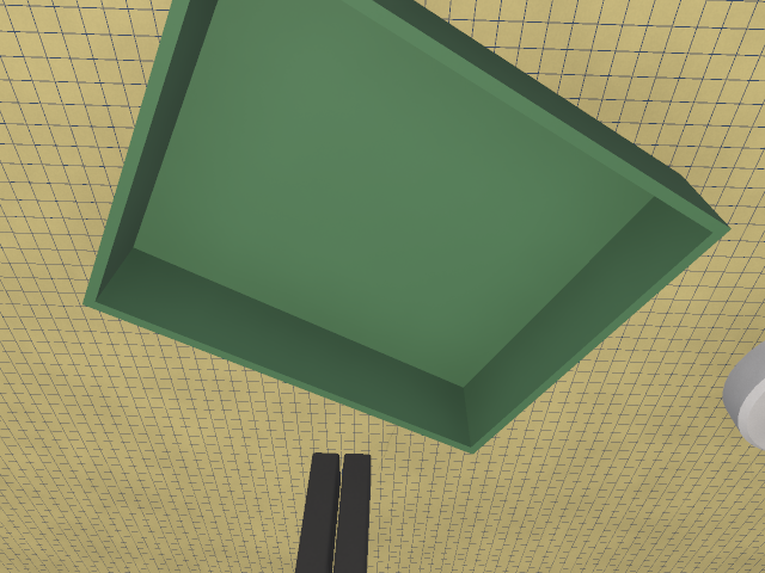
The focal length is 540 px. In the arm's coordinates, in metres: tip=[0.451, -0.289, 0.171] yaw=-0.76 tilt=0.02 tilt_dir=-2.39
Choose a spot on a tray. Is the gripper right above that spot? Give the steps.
Tray: pixel (383, 213)
Spot straight below the gripper: (365, 225)
Offset right in the picture ≈ 0.008 m
Offset up in the picture ≈ 0.006 m
Picture right, in the arm's axes = (cos(yaw), sin(yaw)) = (cos(-0.76), sin(-0.76)) = (0.725, -0.689)
Picture up, in the arm's axes = (-sin(yaw), cos(yaw)) = (0.689, 0.725)
Move = offset right × picture right + offset up × picture up = 0.008 × (0.725, -0.689) + 0.006 × (0.689, 0.725) = (0.010, -0.001) m
Goal = tip + move = (0.451, -0.289) + (0.010, -0.001) = (0.461, -0.290) m
Length of the move = √(0.010² + (-0.001)²) = 0.010 m
Lined up (within 0.02 m)? 0.010 < 0.02, so yes
